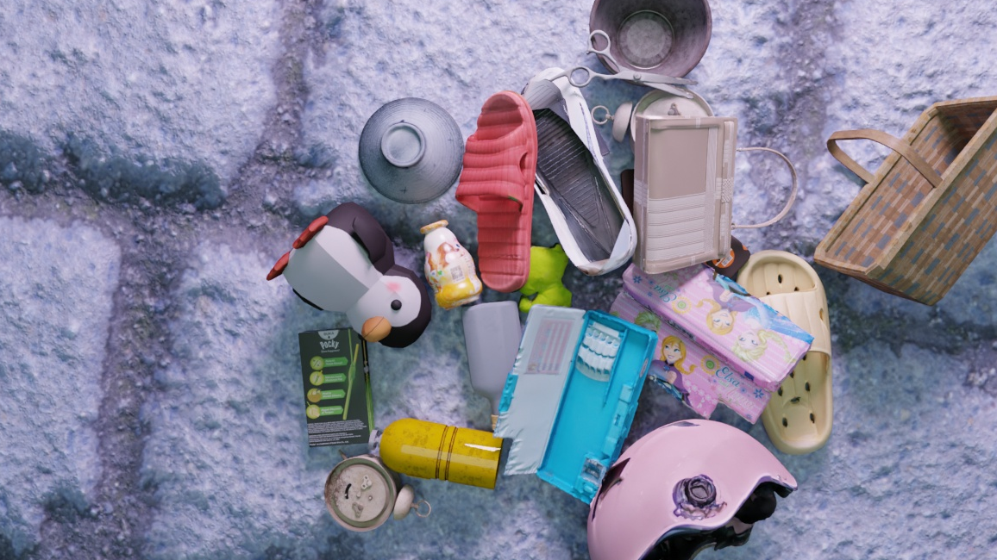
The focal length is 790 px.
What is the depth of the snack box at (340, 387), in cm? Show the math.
Edge pixels: (331, 329), (342, 445)
Physical size ≈ 15.0 cm
Apparent size = √((342 − 331)² + (445 − 329)²) = 117 px
Depth = focal length × physical size ÷ apparent size = 790 × 15.0 ÷ 117 = 101.3 cm
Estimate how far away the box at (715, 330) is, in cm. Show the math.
Edge pixels: (628, 268), (783, 380)
Physical size ≈ 22.8 cm
Apparent size = √((783 − 628)² + (380 − 268)²) = 191 px
Depth = focal length × physical size ÷ apparent size = 790 × 22.8 ÷ 191 = 94.3 cm
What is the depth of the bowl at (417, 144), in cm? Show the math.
Edge pixels: (411, 97), (411, 204)
Physical size ≈ 13.4 cm
Apparent size = 204 − 97 = 107 px
Depth = focal length × physical size ÷ apparent size = 790 × 13.4 ÷ 107 = 98.9 cm
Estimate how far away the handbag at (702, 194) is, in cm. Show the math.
Edge pixels: (633, 196), (796, 196)
Physical size ≈ 19.2 cm
Apparent size = 796 − 633 = 163 px
Depth = focal length × physical size ÷ apparent size = 790 × 19.2 ÷ 163 = 93.1 cm
